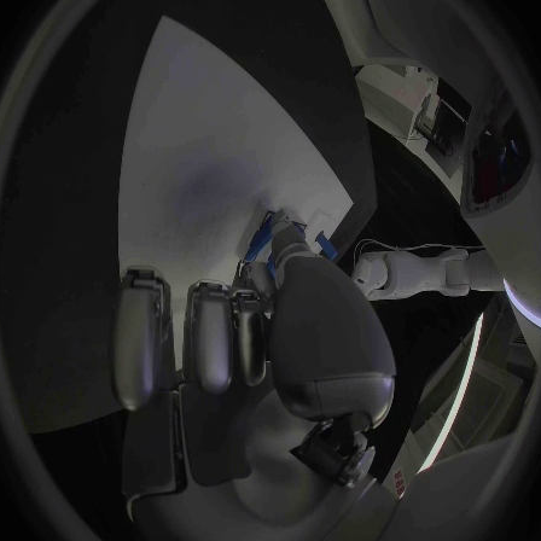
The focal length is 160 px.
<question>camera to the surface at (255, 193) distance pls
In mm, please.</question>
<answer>138 mm</answer>
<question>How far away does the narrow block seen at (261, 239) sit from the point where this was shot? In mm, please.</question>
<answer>166 mm</answer>
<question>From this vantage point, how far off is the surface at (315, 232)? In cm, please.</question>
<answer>26.9 cm</answer>
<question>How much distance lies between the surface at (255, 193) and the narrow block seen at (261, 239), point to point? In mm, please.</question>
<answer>41 mm</answer>
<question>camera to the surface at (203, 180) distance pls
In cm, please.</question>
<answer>9.8 cm</answer>
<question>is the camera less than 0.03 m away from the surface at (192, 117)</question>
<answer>no</answer>
